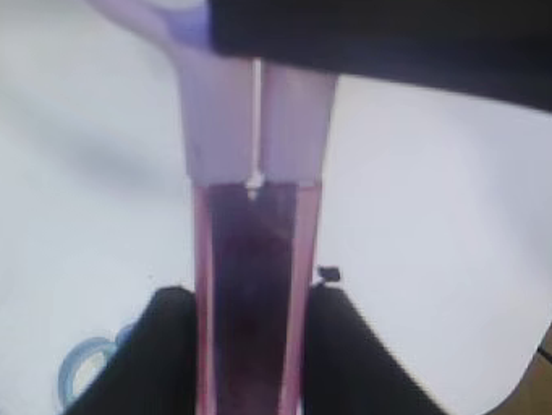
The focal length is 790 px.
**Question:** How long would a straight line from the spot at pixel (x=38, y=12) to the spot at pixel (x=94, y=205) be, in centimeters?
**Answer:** 8.5

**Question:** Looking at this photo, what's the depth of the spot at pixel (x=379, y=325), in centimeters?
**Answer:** 39.7

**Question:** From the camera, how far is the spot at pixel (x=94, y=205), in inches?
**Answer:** 13.1

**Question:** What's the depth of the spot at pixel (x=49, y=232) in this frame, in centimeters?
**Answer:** 32.5

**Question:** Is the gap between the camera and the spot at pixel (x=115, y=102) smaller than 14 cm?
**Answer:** Nope.

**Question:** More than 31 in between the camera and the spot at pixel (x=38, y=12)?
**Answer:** Nope.

